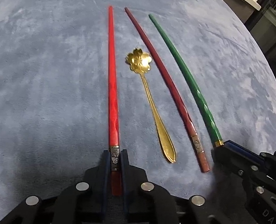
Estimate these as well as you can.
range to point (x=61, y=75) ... 14.1cm
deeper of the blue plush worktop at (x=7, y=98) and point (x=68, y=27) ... Point (x=68, y=27)
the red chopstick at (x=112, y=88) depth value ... 14.9cm
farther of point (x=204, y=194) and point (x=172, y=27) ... Point (x=172, y=27)
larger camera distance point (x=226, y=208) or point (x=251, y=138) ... Point (x=251, y=138)
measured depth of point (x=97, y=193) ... 7.4cm
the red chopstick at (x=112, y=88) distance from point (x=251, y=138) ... 19.6cm
